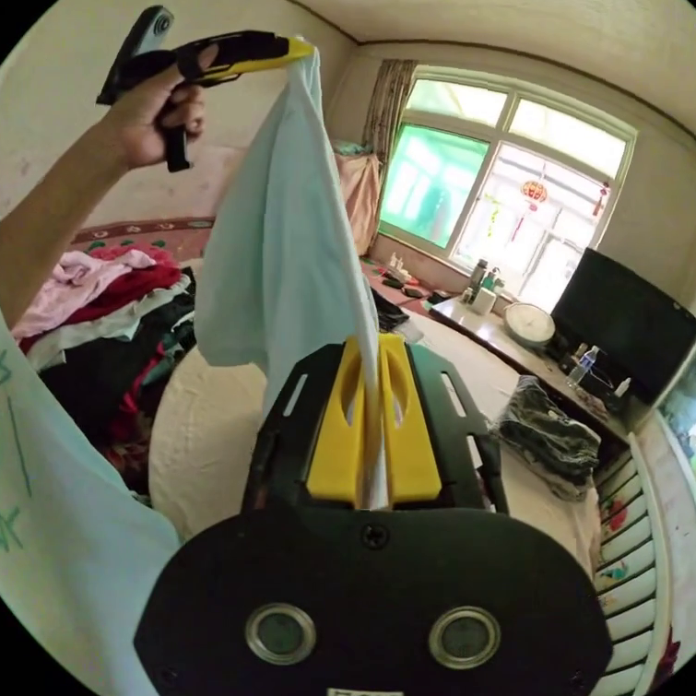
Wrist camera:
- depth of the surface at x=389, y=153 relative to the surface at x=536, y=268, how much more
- Looks like 28 cm.
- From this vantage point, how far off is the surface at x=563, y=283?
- Around 145 cm.
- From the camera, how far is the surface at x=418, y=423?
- Depth: 8 cm.
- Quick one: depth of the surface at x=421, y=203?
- The camera is 198 cm from the surface at x=421, y=203.
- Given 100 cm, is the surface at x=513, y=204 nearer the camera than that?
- Nope.
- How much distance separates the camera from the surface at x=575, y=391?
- That's 106 cm.
